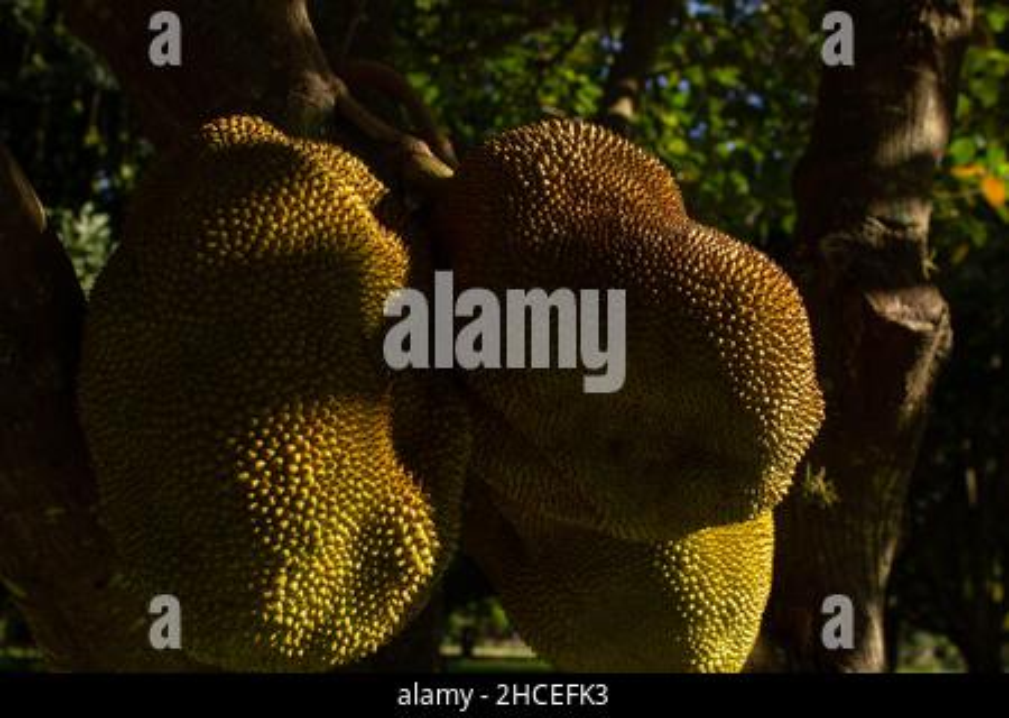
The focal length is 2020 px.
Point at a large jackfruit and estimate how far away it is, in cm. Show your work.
Position in the image: (265, 404)
Edges: (220, 122), (310, 669)
Size in the image = sqrt((310 - 220)^2 + (669 - 122)^2) = 554 px
True size ≈ 44.0 cm
Distance = focal length * true size / size in the image = 2020 * 44.0 / 554 = 160.4 cm
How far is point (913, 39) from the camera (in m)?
2.264
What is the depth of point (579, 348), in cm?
162.7
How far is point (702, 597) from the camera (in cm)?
178.5
